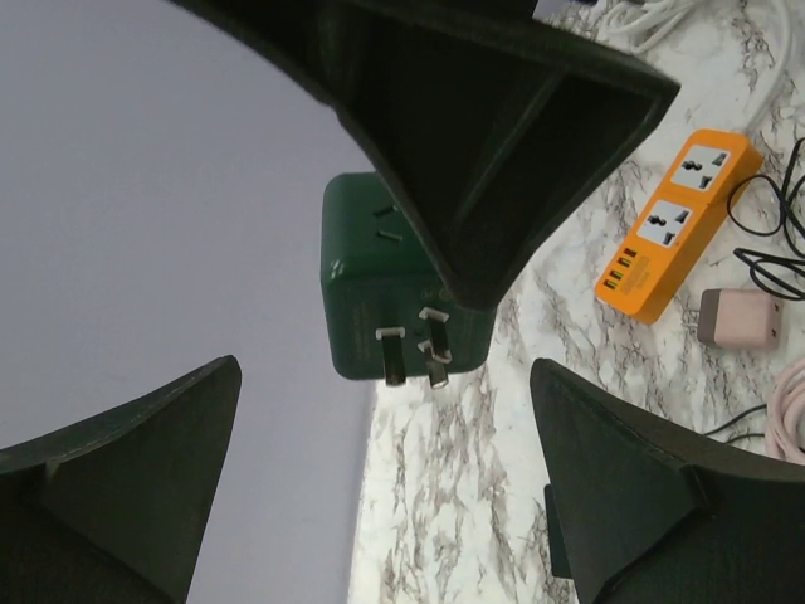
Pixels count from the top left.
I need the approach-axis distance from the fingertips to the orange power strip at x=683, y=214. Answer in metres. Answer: 0.225
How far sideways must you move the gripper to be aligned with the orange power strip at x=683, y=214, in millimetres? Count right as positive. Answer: 227
